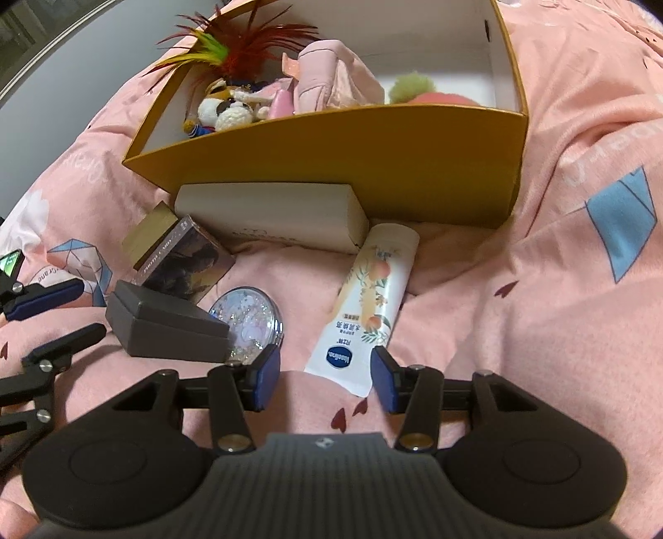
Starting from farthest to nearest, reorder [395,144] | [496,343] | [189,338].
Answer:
[189,338], [395,144], [496,343]

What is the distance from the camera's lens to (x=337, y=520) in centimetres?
3.7

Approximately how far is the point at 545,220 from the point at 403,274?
93 mm

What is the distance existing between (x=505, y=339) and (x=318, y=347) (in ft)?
0.407

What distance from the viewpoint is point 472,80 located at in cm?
22.4

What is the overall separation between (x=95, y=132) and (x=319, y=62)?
26.9 cm

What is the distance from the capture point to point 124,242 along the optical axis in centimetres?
24.4

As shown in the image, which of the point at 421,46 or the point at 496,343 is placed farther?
the point at 421,46

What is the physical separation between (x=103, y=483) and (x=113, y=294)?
0.182 m

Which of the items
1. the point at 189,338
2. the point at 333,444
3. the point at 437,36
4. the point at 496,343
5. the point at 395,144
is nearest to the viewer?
the point at 333,444

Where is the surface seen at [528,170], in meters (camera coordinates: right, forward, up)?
(0.120, 0.147, 0.064)

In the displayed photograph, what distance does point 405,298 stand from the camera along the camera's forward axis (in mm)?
191

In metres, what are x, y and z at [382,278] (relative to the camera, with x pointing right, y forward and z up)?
(0.035, 0.191, 0.000)

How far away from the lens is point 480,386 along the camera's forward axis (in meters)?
0.078

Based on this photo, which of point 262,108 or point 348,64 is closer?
point 348,64

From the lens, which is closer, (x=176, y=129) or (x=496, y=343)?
(x=496, y=343)

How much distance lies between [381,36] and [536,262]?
11.15 inches

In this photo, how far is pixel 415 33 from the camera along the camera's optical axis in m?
0.236

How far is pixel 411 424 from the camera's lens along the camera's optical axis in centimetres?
6.4

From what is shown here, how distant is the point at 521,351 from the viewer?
9.5cm

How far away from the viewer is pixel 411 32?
236mm

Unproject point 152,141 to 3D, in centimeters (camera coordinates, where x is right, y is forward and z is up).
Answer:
(-16.4, 23.9, 13.0)

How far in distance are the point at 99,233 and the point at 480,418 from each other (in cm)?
32.3
